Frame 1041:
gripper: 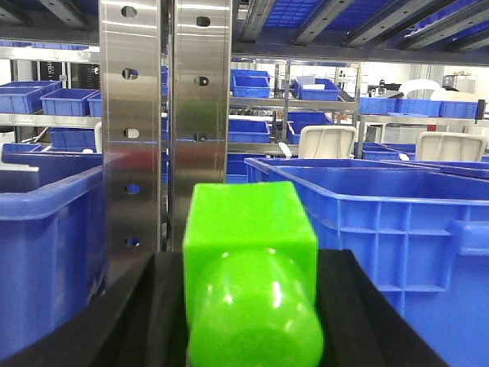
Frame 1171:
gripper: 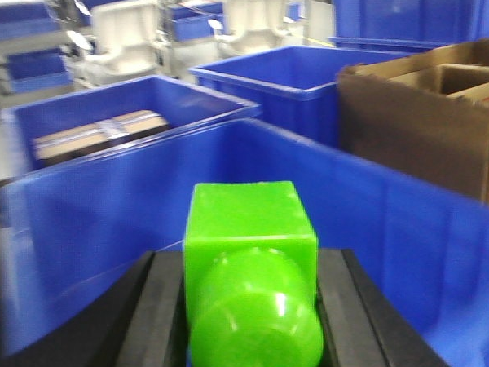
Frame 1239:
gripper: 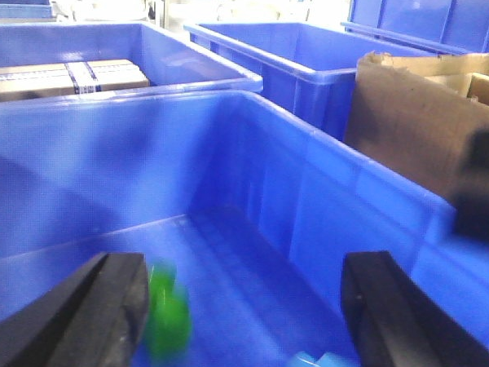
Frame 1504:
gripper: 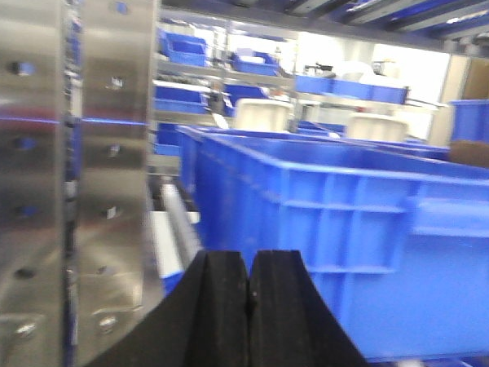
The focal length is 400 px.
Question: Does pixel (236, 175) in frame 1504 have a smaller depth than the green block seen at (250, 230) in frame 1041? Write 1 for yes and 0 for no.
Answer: 0

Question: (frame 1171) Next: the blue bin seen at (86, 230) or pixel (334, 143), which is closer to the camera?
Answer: blue bin seen at (86, 230)

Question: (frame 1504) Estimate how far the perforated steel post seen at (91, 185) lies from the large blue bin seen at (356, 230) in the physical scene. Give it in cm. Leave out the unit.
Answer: 18.8

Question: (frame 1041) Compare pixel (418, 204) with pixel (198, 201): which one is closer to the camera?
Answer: pixel (198, 201)

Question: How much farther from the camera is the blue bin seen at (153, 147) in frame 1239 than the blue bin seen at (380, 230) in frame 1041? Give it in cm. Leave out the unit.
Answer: 13.0

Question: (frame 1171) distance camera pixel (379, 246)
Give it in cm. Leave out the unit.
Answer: 40.3

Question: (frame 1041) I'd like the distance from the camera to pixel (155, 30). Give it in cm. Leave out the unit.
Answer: 29.2

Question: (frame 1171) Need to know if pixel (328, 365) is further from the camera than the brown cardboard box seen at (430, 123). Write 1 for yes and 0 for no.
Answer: 0

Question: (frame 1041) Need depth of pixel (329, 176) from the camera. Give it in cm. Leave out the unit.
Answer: 76.6

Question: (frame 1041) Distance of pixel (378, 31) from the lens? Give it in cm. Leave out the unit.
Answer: 90.9

